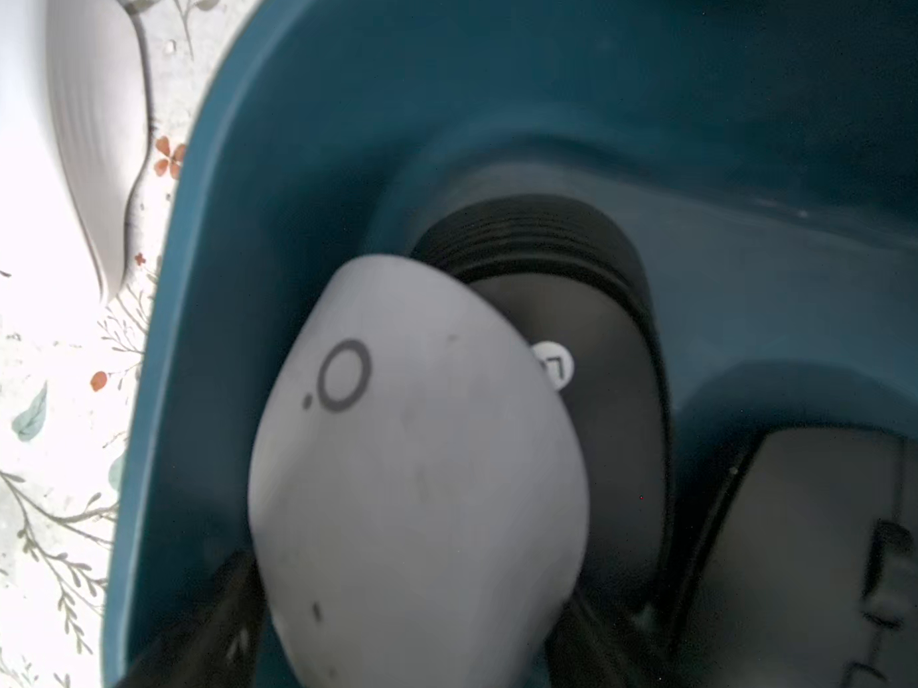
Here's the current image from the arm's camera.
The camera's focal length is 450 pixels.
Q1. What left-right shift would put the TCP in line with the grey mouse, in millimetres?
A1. 81 mm to the right

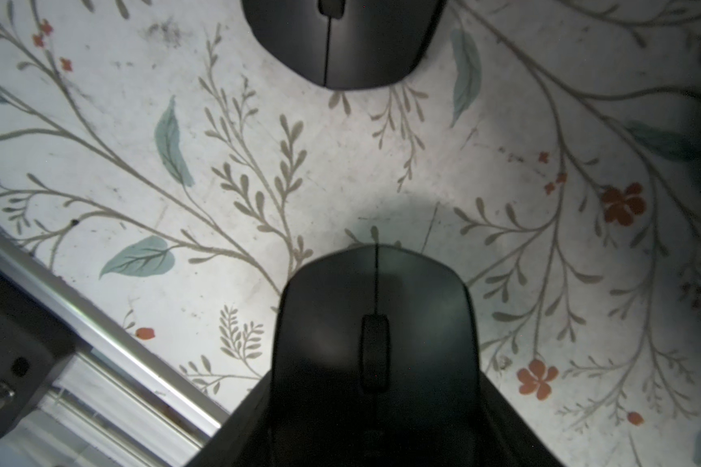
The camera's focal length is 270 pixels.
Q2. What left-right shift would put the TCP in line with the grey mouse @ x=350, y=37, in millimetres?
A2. 8 mm to the left

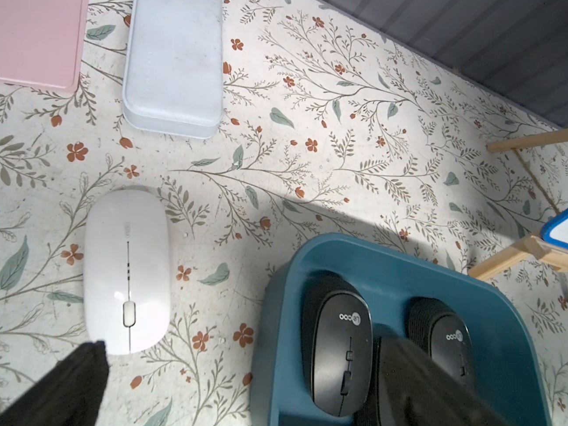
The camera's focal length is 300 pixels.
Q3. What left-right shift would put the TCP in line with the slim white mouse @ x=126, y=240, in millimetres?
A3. 80 mm to the left

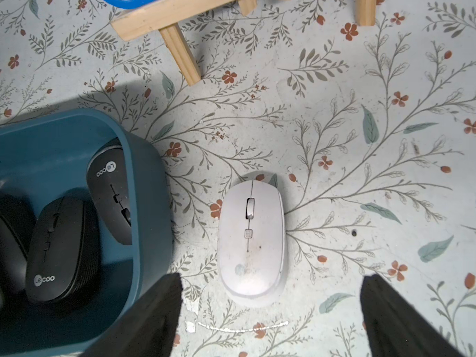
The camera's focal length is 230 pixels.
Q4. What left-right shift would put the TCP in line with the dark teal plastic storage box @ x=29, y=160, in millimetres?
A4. 254 mm to the left

